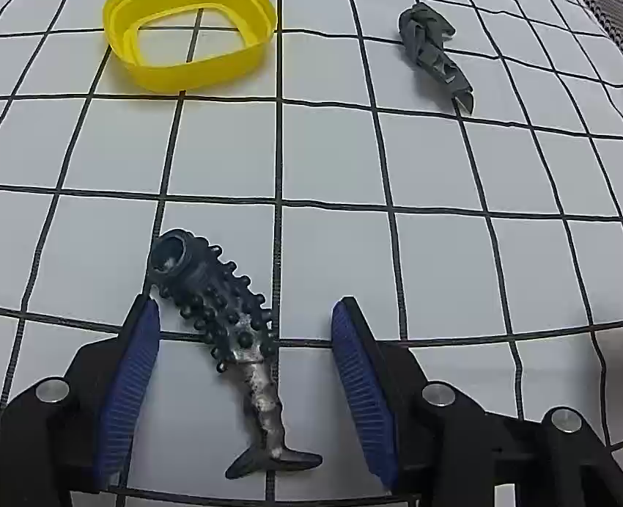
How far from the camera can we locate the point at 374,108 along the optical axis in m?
0.175

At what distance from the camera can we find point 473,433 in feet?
0.236

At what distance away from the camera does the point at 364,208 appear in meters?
0.153

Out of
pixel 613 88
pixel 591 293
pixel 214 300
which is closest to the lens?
pixel 214 300

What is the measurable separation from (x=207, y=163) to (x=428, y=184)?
81 millimetres

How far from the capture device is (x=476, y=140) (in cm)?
17.6

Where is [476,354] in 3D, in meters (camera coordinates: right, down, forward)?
(0.053, 0.033, 0.135)

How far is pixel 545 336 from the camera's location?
0.141 meters

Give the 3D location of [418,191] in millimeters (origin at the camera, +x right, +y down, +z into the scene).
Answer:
(39, -22, 160)

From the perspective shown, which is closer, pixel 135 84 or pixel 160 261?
pixel 160 261

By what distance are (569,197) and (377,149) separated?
0.089 meters

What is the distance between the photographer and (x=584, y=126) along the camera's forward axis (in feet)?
0.636

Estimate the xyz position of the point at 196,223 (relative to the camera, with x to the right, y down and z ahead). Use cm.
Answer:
(-3.7, -0.9, 14.2)

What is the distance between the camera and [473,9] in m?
0.225

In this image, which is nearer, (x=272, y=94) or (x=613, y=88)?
(x=272, y=94)

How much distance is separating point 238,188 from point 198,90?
0.051 meters

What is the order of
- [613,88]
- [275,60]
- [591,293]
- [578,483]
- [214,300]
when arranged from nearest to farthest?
[578,483] → [214,300] → [591,293] → [275,60] → [613,88]

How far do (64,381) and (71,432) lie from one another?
11 mm

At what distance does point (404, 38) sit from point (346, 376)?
0.504 ft

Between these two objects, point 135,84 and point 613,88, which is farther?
point 613,88

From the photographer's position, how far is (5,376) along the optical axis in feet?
0.357

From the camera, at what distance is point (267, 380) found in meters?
0.119

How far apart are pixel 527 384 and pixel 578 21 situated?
259 mm
